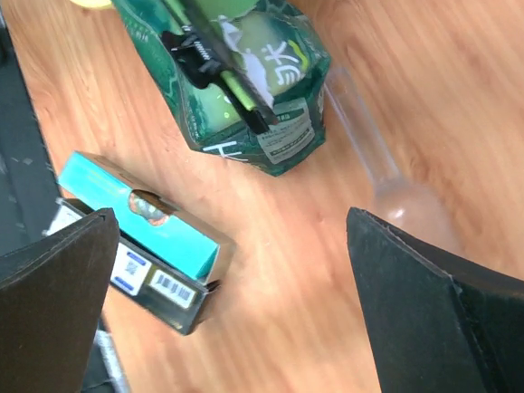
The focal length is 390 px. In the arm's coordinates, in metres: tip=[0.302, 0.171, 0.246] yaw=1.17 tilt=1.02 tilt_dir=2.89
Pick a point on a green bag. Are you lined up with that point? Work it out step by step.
Green bag: at (268, 31)
Where the gripper would land if it went straight down: (292, 220)
Error right in the image ≈ 0.005 m (measured in the arm's xy plane; from this camera angle, the point appears left of the landing spot)
Error up in the image ≈ 0.113 m
Image right, in the arm's axes = (cos(yaw), sin(yaw)) = (cos(1.17), sin(1.17)) = (0.390, 0.921)
Image up, in the arm's axes = (-sin(yaw), cos(yaw)) = (-0.921, 0.390)
Move = error right × image right + error up × image up = 0.005 × (0.390, 0.921) + 0.113 × (-0.921, 0.390) = (-0.102, 0.049) m
New position = tip + move = (0.302, 0.171) + (-0.102, 0.049) = (0.200, 0.220) m
Distance to move = √((-0.102)² + 0.049²) = 0.113 m
Lined up (within 0.02 m)? 0.113 ≥ 0.02, so no
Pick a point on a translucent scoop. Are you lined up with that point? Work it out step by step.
Translucent scoop: at (406, 205)
Where the gripper would land if it went straight down: (292, 220)
Error right in the image ≈ 0.103 m
Error up in the image ≈ 0.013 m
Image right, in the arm's axes = (cos(yaw), sin(yaw)) = (cos(1.17), sin(1.17)) = (0.390, 0.921)
Image up, in the arm's axes = (-sin(yaw), cos(yaw)) = (-0.921, 0.390)
Move = error right × image right + error up × image up = 0.103 × (0.390, 0.921) + 0.013 × (-0.921, 0.390) = (0.028, 0.100) m
New position = tip + move = (0.302, 0.171) + (0.028, 0.100) = (0.330, 0.271) m
Distance to move = √(0.028² + 0.100²) = 0.104 m
Lined up (within 0.02 m)? 0.104 ≥ 0.02, so no
